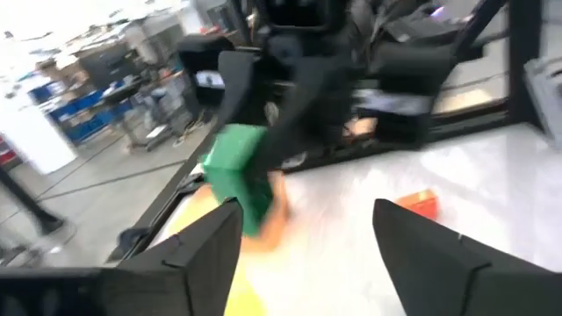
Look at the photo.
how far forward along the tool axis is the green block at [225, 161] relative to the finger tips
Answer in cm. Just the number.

3.7

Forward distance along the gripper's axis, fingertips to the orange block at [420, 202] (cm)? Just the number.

23.3

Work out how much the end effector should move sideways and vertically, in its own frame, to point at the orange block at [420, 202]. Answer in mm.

167 right, 122 down

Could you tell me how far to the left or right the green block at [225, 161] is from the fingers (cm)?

3.9 left

